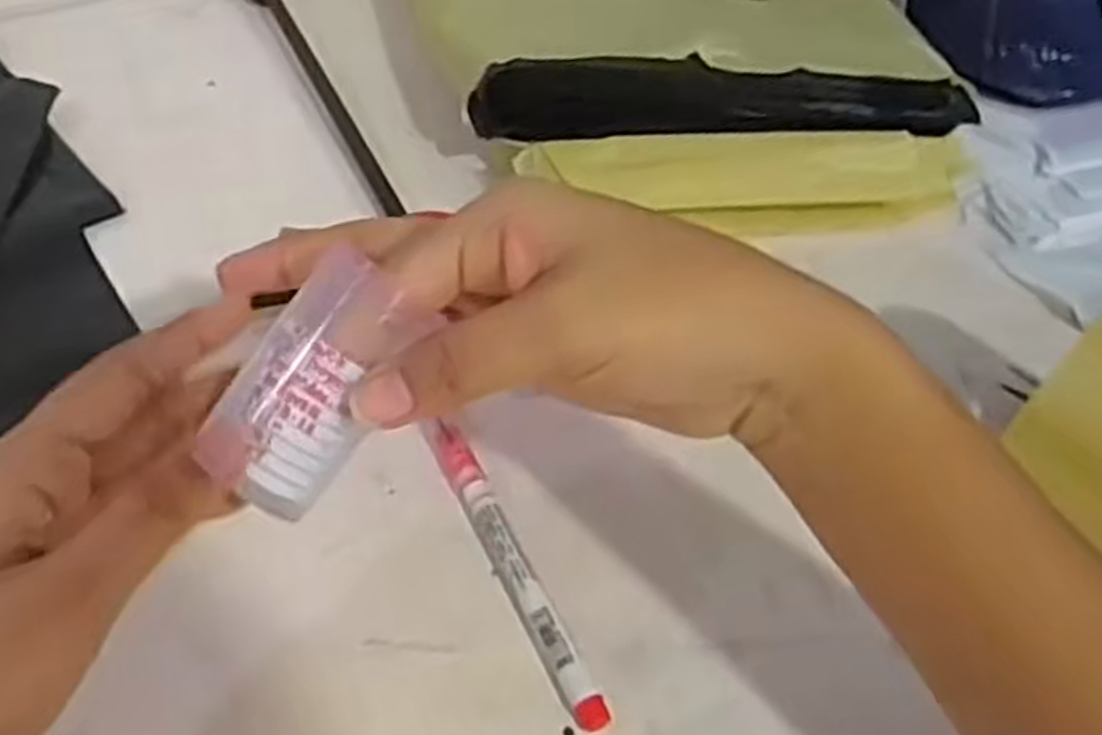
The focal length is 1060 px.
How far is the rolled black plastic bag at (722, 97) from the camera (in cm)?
51.7
